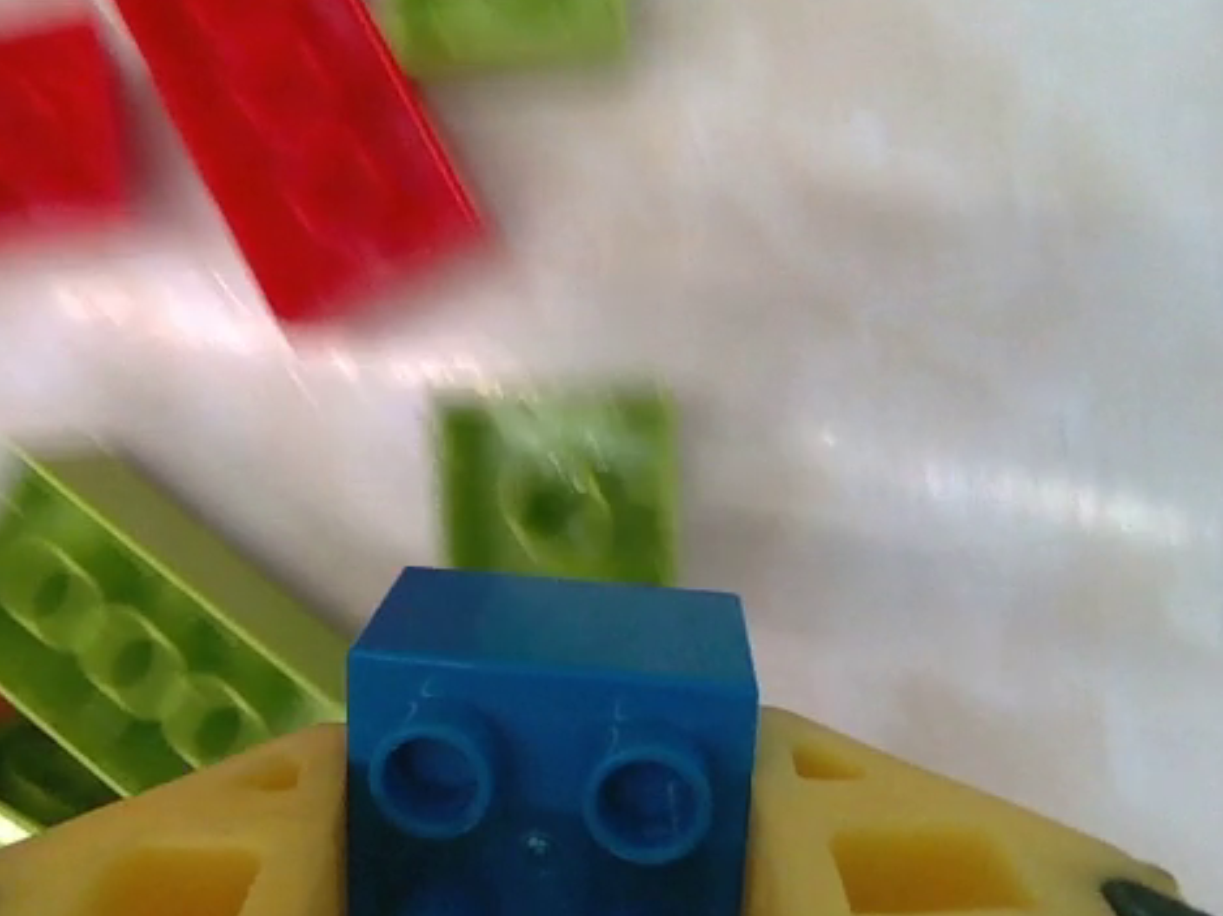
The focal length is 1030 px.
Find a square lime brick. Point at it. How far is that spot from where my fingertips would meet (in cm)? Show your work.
Where the fingertips would meet: pixel (523, 777), depth ≈ 9.3 cm
Square lime brick: pixel (559, 484), depth ≈ 13.5 cm
Ahead = object depth − fingertip depth = 13.5 − 9.3 = 4.2 cm
Right of the fingertips ≈ 0.5 cm
Down from the fingertips ≈ -2.3 cm
Distance = √(ahead² + right² + down²) = √(4.2² + 0.5² + (-2.3)²) = 4.8 cm
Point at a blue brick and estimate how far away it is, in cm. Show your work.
Location: (554, 729)
Edges: (350, 786), (749, 786)
Apparent size = 749 − 350 = 399 px
Real size ≈ 2.9 cm
Distance from the camera = focal length × real size ÷ apparent size = 1030 × 2.9 ÷ 399 = 7.5 cm
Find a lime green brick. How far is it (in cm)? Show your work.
Location: (103, 606)
Edges: (57, 738), (221, 539)
Apparent size = √((221 − 57)² + (738 − 539)²) = 258 px
Real size ≈ 3.6 cm
Distance from the camera = focal length × real size ÷ apparent size = 1030 × 3.6 ÷ 258 = 14.4 cm
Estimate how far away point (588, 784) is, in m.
0.073
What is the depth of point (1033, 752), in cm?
14.5
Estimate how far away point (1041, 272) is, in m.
0.145
